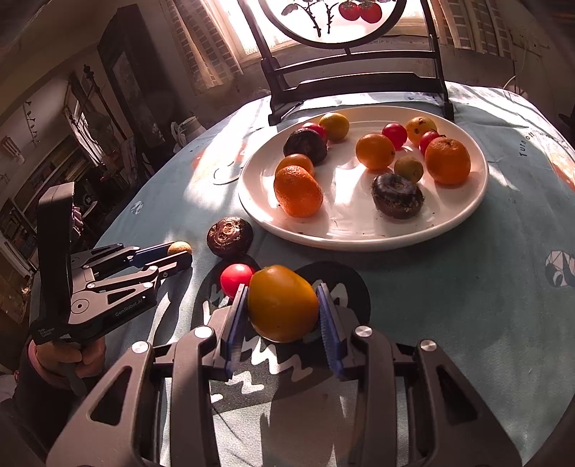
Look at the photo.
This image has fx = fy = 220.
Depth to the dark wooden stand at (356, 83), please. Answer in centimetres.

Depth: 34.3 centimetres.

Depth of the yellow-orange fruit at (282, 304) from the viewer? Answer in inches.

That's 3.9 inches.

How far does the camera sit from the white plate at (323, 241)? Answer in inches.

5.1 inches.

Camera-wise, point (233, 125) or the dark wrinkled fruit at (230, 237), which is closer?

The dark wrinkled fruit at (230, 237) is nearer the lens.

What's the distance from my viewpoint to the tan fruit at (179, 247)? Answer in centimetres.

21.4 centimetres from the camera.

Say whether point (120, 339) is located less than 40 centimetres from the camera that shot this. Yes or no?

Yes

